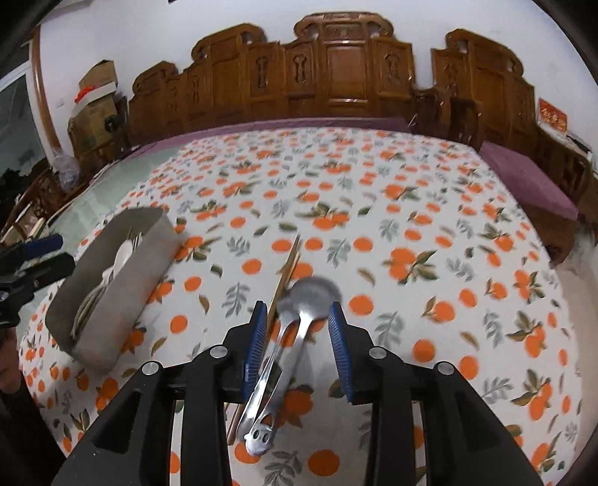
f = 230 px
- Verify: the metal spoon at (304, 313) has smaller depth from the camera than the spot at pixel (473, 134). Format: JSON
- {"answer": true}
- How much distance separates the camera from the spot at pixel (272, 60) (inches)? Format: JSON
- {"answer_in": 36.8}
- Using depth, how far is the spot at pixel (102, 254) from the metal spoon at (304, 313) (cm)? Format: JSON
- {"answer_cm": 29.3}
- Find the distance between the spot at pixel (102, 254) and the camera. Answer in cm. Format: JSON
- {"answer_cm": 24.1}
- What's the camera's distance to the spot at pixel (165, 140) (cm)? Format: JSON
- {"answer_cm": 132.4}
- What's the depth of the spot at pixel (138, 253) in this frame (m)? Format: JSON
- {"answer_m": 0.199}
